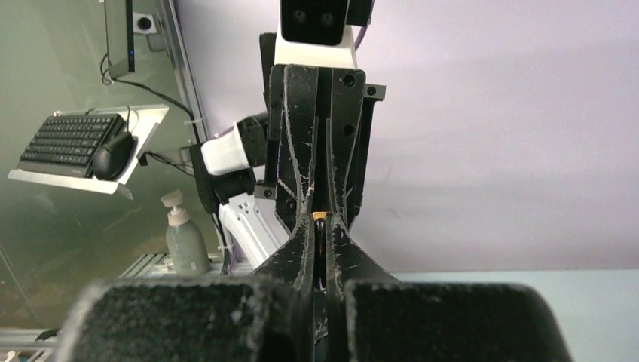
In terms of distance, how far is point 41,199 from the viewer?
1.523m

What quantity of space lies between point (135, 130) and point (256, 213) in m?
0.312

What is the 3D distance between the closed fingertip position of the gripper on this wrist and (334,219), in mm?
19

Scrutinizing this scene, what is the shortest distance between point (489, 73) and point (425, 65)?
0.123 m

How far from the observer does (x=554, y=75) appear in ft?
1.987

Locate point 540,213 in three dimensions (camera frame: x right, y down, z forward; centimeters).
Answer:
(48.3, 6.8, 71.0)

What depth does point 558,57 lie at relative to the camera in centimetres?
59.3

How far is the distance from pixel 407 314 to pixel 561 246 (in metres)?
0.894

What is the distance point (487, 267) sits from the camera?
2.548 ft

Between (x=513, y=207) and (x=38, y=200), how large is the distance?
1921 mm

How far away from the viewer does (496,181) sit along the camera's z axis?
0.697m

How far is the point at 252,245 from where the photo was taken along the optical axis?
1.656ft

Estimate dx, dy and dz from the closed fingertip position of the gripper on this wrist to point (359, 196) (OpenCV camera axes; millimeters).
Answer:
(27, -7, 78)

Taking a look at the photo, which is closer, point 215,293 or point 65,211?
point 215,293

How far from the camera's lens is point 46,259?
1.512 meters

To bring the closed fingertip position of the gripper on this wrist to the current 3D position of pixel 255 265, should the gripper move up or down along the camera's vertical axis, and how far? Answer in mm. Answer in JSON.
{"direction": "down", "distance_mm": 111}

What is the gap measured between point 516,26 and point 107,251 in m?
2.003

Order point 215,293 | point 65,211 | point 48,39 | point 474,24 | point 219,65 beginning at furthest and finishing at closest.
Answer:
point 65,211, point 48,39, point 219,65, point 474,24, point 215,293

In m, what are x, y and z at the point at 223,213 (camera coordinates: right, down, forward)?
(-0.161, 0.050, 0.530)

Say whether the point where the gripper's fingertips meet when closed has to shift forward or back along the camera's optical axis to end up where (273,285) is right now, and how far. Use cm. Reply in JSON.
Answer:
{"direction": "back", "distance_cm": 11.4}

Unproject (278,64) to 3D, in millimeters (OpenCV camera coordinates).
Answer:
(-28, -75, 205)

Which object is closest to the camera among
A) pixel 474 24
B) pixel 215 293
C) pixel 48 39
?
pixel 215 293

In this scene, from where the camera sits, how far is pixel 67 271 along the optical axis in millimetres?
1599

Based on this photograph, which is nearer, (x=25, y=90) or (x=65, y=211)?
(x=25, y=90)

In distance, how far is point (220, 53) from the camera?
668 mm

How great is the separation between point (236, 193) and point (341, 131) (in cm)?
38.9

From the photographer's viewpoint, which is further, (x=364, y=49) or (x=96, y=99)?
(x=96, y=99)
